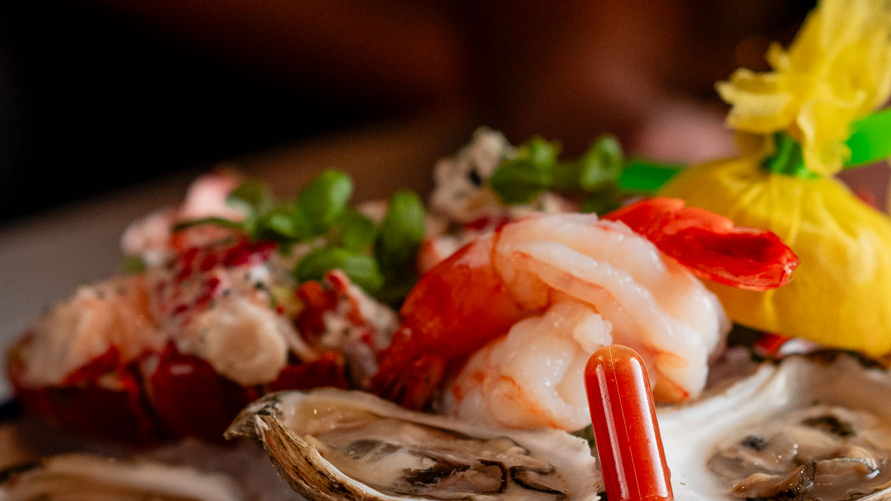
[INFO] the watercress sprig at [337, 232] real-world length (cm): 6.4
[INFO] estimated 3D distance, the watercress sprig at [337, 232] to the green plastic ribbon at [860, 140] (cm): 14.1
